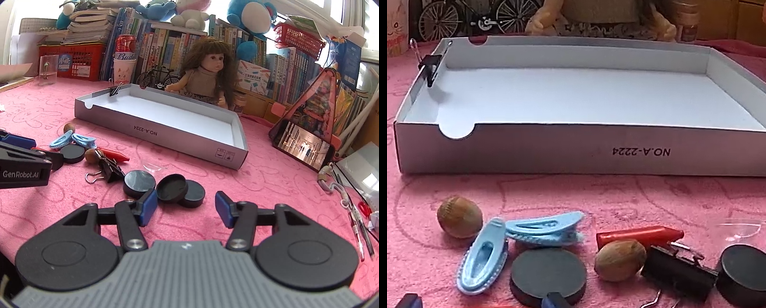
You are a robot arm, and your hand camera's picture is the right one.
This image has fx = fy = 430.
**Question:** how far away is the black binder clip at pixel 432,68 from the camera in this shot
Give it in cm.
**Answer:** approx. 35.0 centimeters

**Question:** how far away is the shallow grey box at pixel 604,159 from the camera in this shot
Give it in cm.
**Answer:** approx. 26.7 centimeters

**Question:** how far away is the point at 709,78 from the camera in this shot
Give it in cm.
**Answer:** approx. 48.0 centimeters

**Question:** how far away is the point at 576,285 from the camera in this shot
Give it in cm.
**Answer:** approx. 17.8 centimeters

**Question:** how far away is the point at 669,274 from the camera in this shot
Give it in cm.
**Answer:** approx. 18.6 centimeters

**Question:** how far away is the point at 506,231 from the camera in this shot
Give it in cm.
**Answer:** approx. 19.4 centimeters

